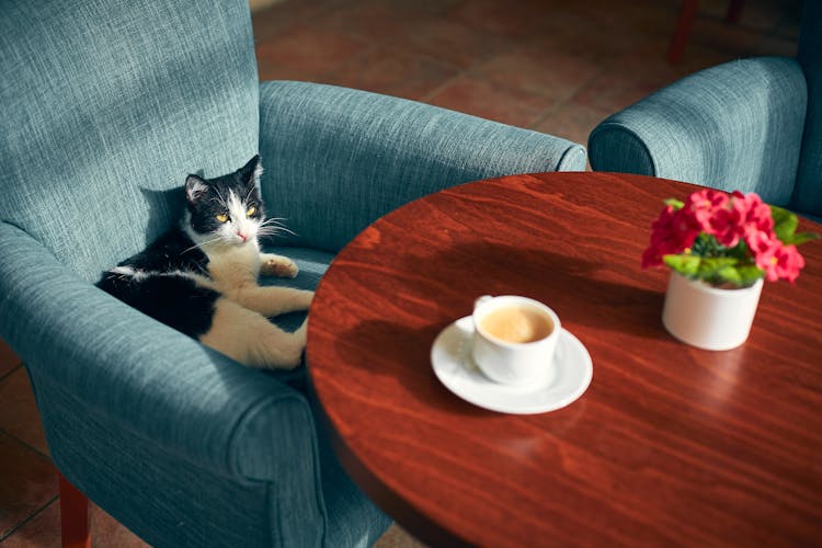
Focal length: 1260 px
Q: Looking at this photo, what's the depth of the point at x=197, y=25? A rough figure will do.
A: That's 5 feet.
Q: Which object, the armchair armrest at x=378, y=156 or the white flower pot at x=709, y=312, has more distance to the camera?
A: Farther: the armchair armrest
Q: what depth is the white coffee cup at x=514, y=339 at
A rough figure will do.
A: Depth: 4 feet.
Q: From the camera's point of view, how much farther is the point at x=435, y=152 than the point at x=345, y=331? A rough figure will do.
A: Roughly 1 foot farther from the camera.
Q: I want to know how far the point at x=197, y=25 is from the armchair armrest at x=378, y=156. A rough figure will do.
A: Somewhere around 1 foot.
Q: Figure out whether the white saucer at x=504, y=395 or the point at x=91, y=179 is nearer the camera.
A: The white saucer at x=504, y=395 is nearer.
